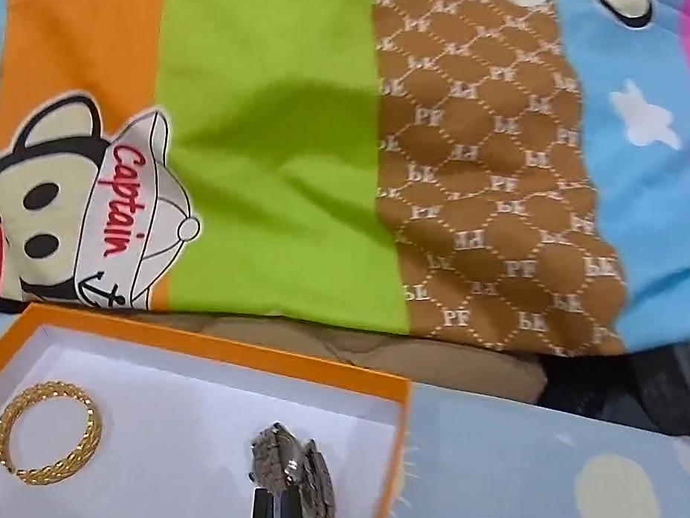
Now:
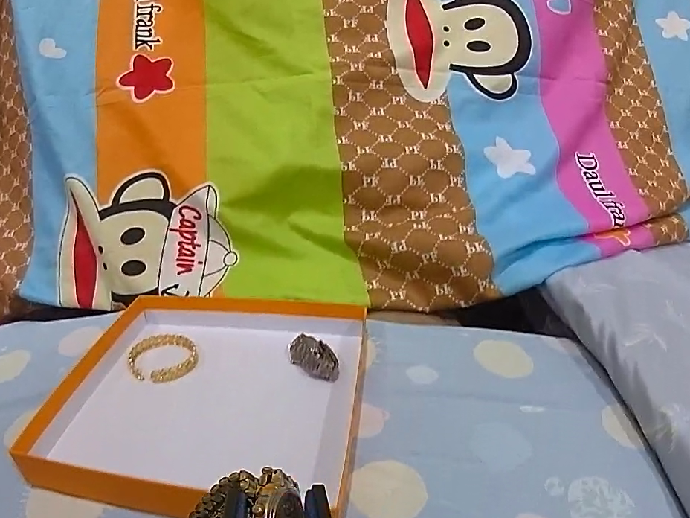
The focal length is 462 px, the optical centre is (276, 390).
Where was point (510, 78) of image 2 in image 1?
[645, 0]
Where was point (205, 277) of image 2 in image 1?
[146, 261]
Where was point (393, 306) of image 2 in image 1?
[446, 335]
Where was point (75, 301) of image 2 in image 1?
out of view
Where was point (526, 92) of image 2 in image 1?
[664, 26]
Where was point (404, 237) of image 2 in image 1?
[482, 224]
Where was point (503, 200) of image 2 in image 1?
[635, 183]
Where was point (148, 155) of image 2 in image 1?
[71, 71]
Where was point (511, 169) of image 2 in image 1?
[646, 134]
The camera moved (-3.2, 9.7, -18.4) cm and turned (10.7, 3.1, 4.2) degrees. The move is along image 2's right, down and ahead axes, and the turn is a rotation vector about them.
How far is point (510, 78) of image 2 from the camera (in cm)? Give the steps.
Match in image 1: (645, 0)
Lens distortion: too large to triangulate
Depth ≈ 41.9 cm
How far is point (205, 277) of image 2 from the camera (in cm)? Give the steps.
Match in image 1: (146, 261)
Lens distortion: too large to triangulate
Depth ≈ 48.3 cm
